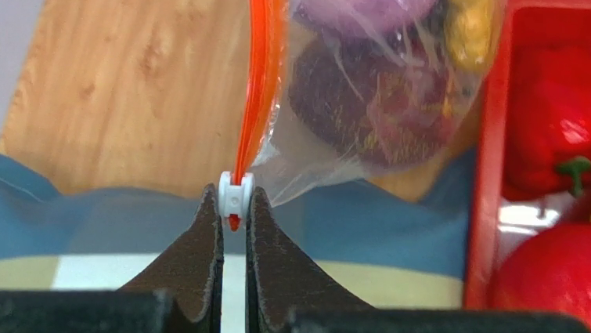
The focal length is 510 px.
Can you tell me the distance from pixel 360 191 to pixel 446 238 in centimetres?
5.5

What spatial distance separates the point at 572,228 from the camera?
27.1cm

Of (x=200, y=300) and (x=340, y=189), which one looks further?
(x=340, y=189)

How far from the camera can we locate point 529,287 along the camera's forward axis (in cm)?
25.7

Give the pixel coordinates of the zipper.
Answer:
(261, 4)

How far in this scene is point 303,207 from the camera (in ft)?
1.003

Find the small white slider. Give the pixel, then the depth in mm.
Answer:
[236,189], 136 mm

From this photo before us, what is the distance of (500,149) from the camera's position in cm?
31.4

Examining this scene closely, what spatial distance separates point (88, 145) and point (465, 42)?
355 mm

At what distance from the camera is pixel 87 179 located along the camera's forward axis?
0.448 meters

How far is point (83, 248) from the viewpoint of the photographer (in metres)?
0.284

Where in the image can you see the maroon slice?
(368, 92)

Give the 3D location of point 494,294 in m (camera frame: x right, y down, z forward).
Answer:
(0.103, 0.066, 0.282)

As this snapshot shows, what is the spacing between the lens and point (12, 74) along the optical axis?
1.587 feet

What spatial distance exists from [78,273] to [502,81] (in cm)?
27.6

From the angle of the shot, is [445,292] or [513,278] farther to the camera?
[445,292]

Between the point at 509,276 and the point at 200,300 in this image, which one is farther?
the point at 509,276

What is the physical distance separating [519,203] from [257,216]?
0.982 feet

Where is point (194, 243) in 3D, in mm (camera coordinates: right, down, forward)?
(-21, 15, 102)

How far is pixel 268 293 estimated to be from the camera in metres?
0.079
